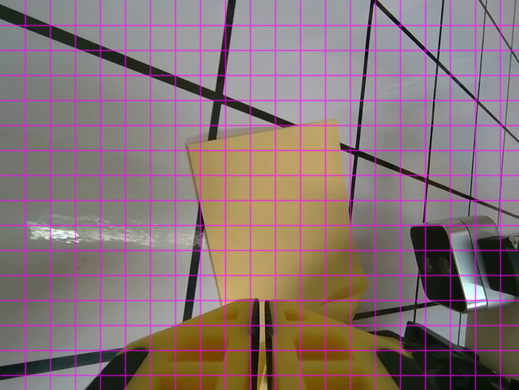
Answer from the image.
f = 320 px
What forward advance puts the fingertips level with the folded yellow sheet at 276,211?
6.7 cm

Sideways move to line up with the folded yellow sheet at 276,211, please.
0.7 cm right

